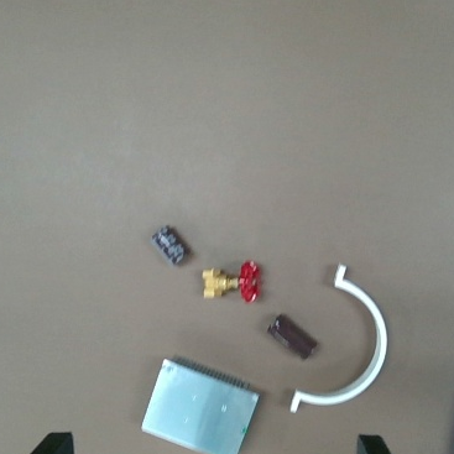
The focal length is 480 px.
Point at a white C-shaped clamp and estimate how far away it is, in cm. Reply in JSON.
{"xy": [355, 389], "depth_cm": 61.0}
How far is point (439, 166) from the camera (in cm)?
59.9
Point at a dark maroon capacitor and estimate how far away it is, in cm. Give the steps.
Pixel: (283, 329)
Edge pixels: (274, 321), (312, 352)
Span in the image = √((312 - 274)² + (352 - 321)²) = 49 px
Actual span ≈ 6.3 cm
Depth = focal length × actual span / span in the image = 480 × 6.3 / 49 = 61.7 cm
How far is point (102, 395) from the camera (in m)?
0.663
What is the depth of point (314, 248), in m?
0.621
